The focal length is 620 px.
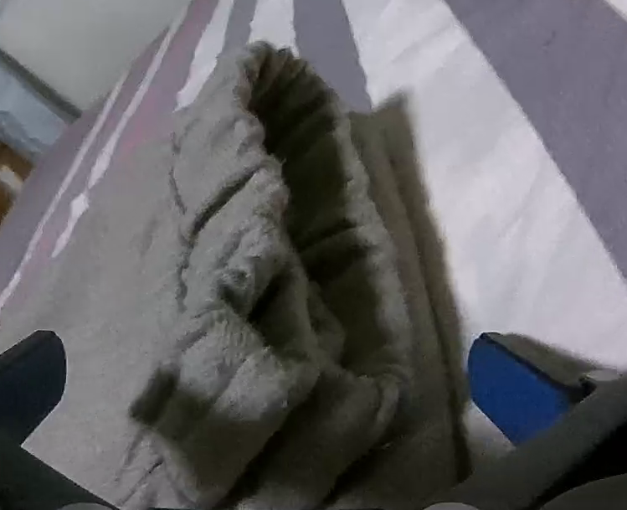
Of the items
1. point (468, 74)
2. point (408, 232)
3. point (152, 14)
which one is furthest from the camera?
point (152, 14)

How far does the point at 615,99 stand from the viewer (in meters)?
0.164

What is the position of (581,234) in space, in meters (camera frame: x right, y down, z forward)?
(0.069, -0.004, 0.151)

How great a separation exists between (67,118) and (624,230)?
180.4 cm

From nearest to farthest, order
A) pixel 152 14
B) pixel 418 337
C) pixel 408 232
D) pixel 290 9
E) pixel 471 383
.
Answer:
pixel 471 383
pixel 418 337
pixel 408 232
pixel 290 9
pixel 152 14

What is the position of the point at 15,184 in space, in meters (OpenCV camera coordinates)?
(-0.992, -0.219, 1.911)

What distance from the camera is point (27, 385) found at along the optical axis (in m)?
0.109

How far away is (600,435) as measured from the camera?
75mm

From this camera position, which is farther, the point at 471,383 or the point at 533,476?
the point at 471,383

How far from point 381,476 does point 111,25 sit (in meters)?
1.780

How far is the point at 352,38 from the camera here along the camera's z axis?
34.5 cm

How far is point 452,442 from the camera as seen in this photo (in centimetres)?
13.2

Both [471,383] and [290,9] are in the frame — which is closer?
[471,383]

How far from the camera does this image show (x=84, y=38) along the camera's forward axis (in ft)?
5.478

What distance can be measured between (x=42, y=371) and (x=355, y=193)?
0.100m

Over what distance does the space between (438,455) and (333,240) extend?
65 mm

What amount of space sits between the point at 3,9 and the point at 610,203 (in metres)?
1.902

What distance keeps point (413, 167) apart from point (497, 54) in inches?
2.17

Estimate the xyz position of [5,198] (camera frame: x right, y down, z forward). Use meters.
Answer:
(-1.048, -0.174, 1.945)

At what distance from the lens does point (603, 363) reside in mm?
127

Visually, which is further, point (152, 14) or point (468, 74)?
point (152, 14)

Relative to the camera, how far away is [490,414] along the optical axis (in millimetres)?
120

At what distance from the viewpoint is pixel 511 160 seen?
0.187 metres
